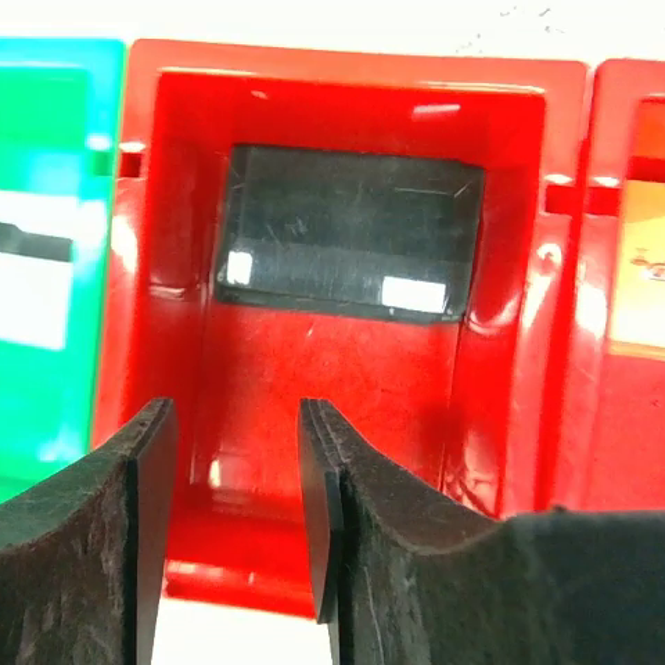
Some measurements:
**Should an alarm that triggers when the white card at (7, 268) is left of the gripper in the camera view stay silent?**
no

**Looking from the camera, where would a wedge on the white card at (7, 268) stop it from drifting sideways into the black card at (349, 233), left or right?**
right

